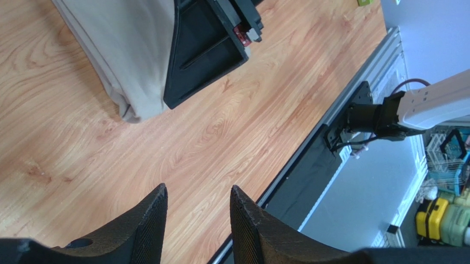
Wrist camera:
<question>lateral offset of the cloth seen at 121,29 from the gripper fingers, in millimetres? No need to be exact.</question>
<answer>left 89 mm</answer>
<question>How much reach is still needed along the approach axis to get level with the cloth seen at 121,29, in millimetres? No need to be exact.</question>
<answer>about 230 mm</answer>
